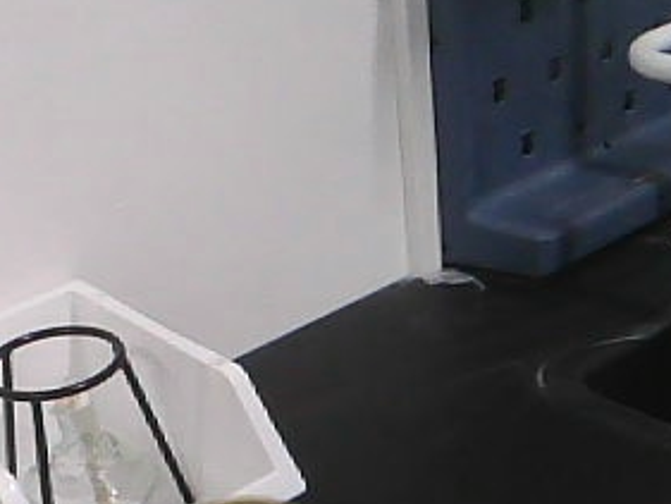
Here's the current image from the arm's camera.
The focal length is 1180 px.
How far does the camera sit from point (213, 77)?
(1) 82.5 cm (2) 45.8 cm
1
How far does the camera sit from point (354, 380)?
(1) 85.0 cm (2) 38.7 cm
1
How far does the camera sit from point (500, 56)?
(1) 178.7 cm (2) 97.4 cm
2
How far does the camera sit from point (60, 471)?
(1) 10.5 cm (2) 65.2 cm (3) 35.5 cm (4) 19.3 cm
2
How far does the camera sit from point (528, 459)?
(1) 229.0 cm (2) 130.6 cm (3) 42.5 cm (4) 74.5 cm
4
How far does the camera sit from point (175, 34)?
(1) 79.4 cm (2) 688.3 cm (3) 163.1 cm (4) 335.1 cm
1
